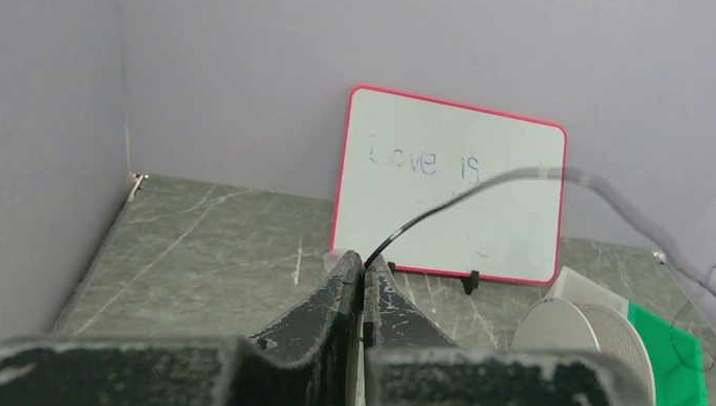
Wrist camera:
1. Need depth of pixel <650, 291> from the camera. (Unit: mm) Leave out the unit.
901
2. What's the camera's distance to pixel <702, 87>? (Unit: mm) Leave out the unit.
783
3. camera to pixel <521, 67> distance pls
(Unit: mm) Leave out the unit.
755
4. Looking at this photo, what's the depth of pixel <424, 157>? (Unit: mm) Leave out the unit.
777
